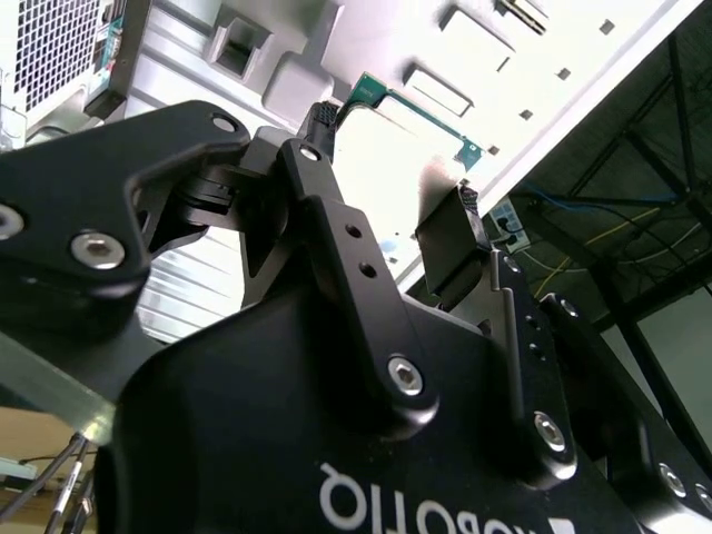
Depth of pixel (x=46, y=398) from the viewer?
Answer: Around 6.2 cm.
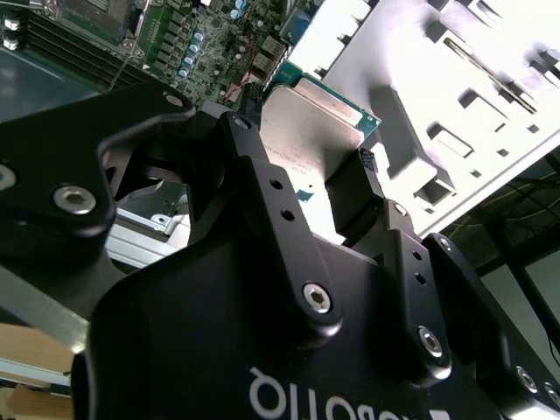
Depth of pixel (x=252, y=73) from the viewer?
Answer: Around 33.9 cm.
